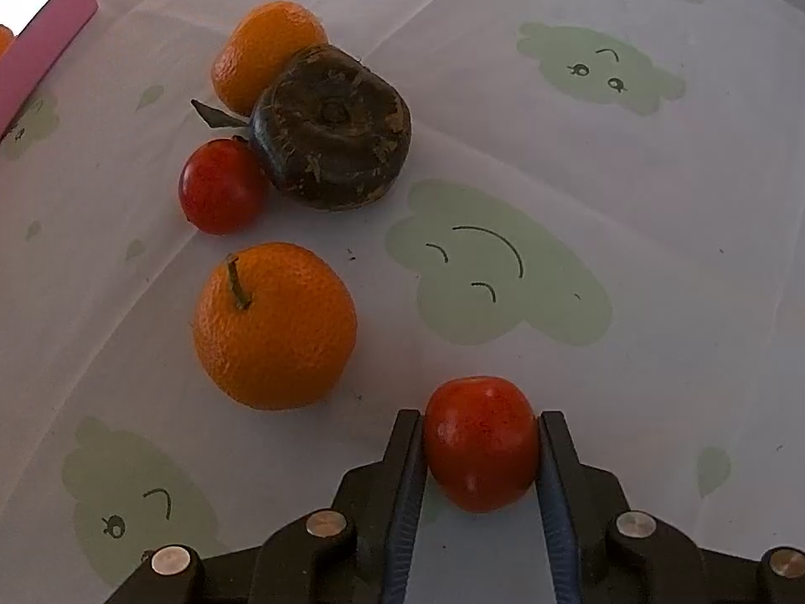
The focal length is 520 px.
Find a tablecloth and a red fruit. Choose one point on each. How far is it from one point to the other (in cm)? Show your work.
Tablecloth: at (658, 208), depth: about 15.4 cm
Red fruit: at (482, 442), depth: about 10.4 cm
Gap across the image: about 8.0 cm
Depth gap = 15.4 - 10.4 = 5.0 cm
Straight-line distance = sqrt(gap across the image^2 + depth gap^2) = sqrt(8.0^2 + 5.0^2) = 9.4 cm
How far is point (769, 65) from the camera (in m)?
0.188
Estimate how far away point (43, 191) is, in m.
0.149
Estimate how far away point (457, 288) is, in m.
0.141
